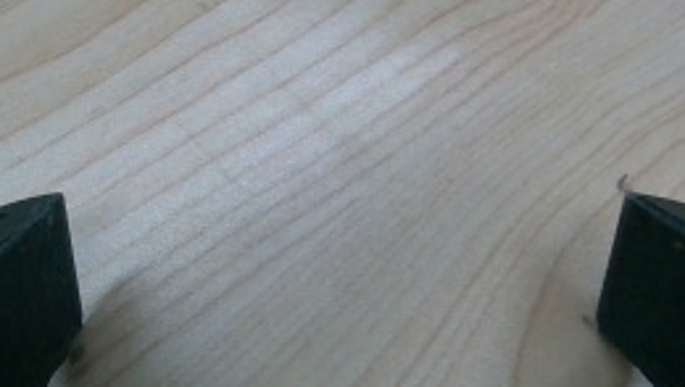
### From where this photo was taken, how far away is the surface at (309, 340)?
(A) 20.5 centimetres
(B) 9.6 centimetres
(B) 9.6 centimetres

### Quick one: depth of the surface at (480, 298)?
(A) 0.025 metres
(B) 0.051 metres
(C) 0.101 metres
(C) 0.101 metres

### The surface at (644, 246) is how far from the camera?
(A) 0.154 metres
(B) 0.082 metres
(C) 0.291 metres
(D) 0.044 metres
(B) 0.082 metres

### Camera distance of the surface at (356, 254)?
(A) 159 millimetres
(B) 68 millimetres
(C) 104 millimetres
(C) 104 millimetres

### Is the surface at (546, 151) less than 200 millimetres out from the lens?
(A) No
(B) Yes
(B) Yes

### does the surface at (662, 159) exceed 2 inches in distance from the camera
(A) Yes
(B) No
(A) Yes

